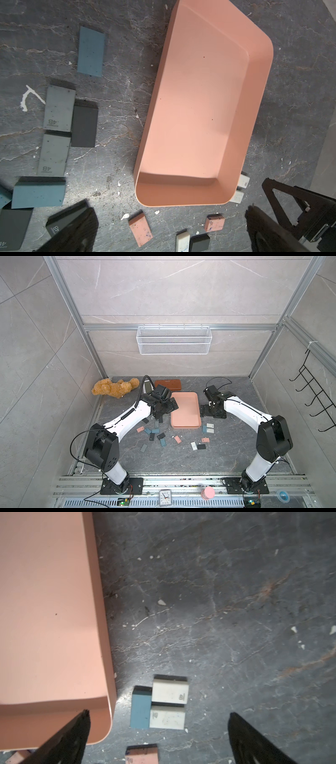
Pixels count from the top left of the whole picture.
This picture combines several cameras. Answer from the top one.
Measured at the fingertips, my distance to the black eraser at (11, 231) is 19 centimeters.
